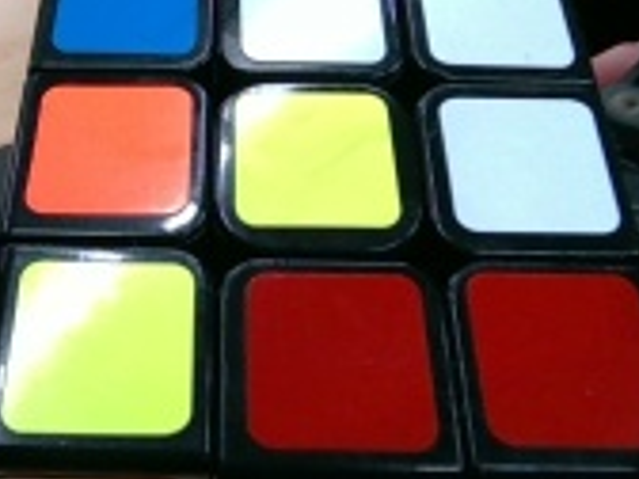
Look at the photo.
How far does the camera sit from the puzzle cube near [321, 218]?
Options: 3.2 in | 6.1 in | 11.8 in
3.2 in
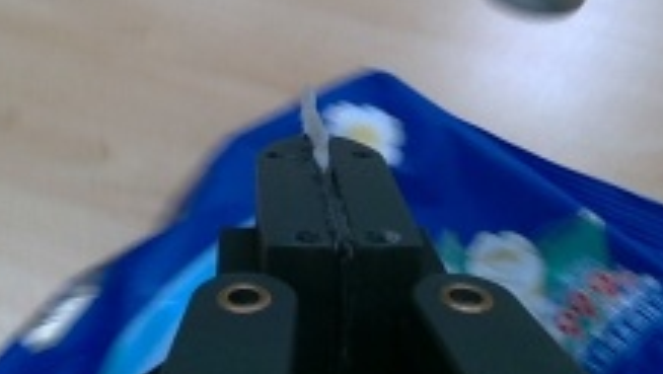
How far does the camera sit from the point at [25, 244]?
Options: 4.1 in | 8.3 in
8.3 in
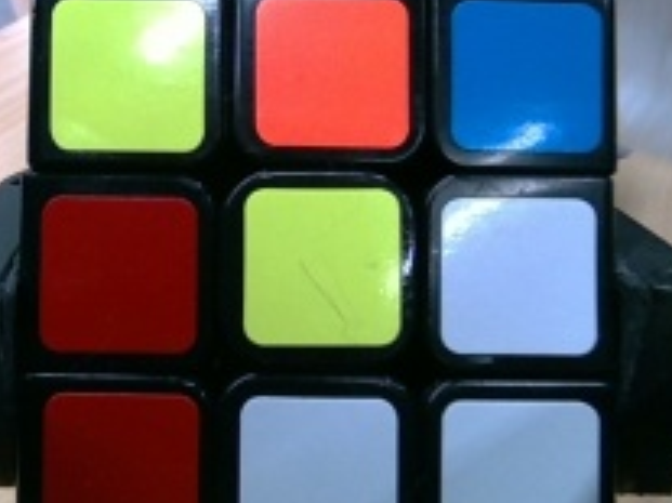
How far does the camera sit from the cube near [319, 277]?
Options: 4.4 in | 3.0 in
3.0 in
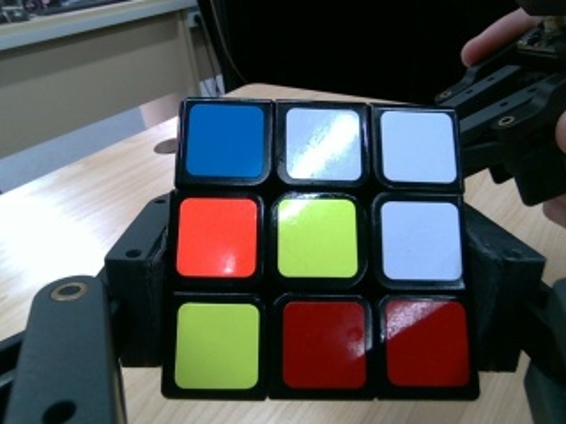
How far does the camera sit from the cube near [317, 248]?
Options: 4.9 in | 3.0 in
3.0 in
